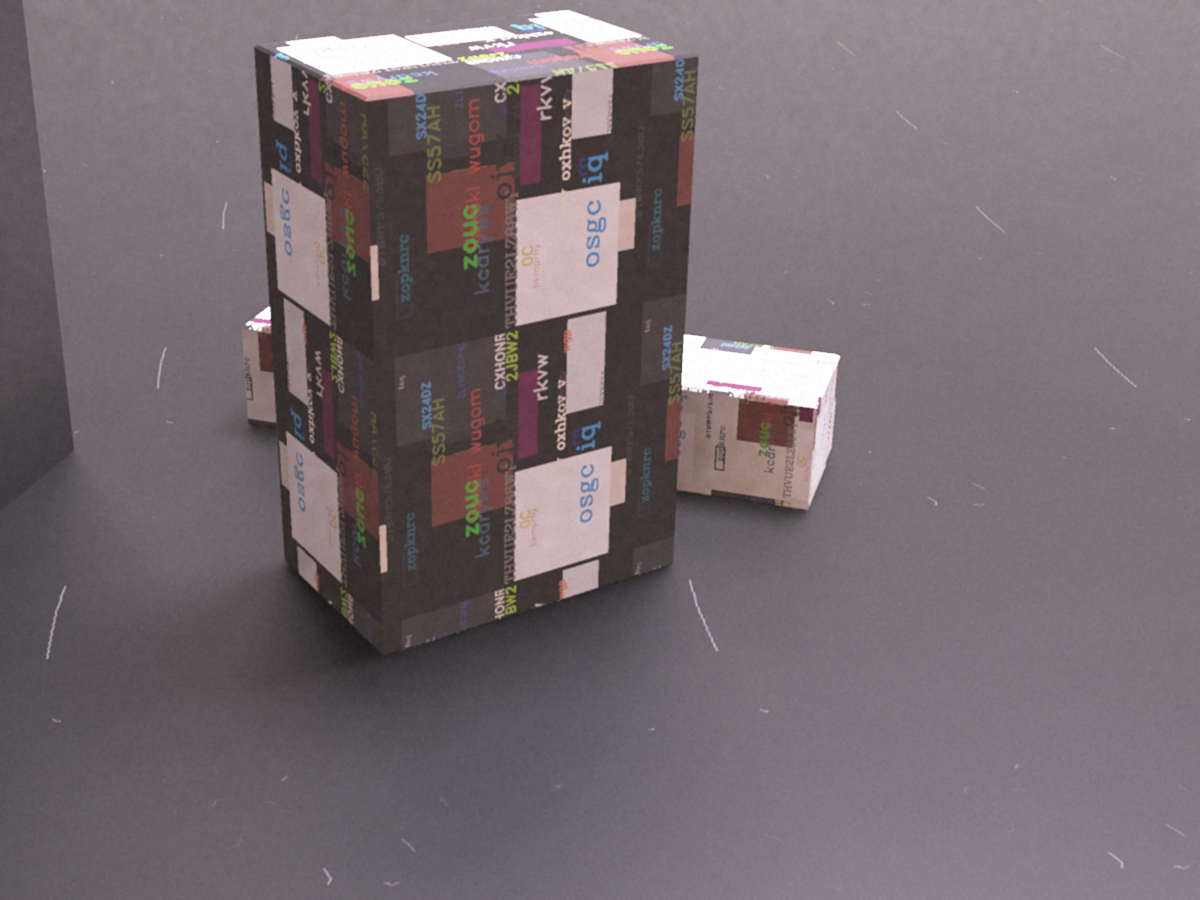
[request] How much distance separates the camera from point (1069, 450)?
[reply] Roughly 631 millimeters.
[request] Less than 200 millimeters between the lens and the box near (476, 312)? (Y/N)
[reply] N.
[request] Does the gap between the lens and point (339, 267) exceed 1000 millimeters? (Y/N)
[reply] N.
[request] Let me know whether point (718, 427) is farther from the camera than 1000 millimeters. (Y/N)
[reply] N.
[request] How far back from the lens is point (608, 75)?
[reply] Point (608, 75) sits about 463 millimeters away.
